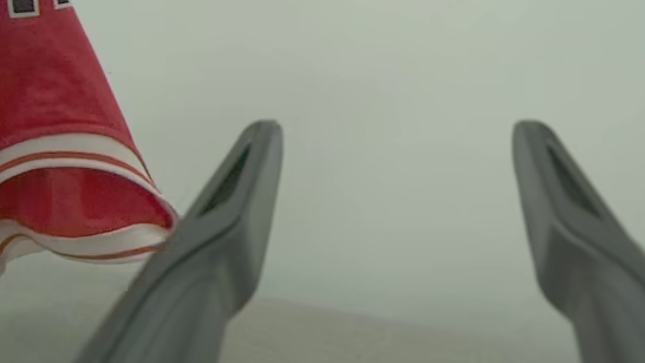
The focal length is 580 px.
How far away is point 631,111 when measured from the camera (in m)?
0.523

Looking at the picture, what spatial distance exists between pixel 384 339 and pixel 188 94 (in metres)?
0.365

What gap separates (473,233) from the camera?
0.611 meters

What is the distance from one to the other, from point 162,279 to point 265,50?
0.567m

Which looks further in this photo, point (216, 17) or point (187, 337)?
point (216, 17)

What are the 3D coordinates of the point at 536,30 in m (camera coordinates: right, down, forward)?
(0.207, -0.146, 0.527)

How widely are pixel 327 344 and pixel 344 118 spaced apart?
0.830 feet

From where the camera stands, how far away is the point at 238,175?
0.098 m

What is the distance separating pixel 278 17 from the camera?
23.88 inches

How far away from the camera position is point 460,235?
61.6cm

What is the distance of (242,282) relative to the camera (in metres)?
0.089

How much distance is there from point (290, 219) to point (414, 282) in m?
0.156

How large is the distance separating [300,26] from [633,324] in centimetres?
56.8

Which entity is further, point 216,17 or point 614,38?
point 216,17

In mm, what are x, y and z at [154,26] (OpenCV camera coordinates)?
(-190, -176, 656)

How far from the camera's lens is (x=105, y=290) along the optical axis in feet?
1.727

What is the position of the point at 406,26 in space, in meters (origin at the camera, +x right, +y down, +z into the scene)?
(0.085, -0.157, 0.566)

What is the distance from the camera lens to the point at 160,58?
0.666 meters

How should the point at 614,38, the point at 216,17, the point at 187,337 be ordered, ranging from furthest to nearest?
the point at 216,17
the point at 614,38
the point at 187,337

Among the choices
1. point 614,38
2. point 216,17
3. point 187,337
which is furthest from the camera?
point 216,17

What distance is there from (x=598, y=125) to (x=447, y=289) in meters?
0.239

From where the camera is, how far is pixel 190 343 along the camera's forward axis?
0.076 meters
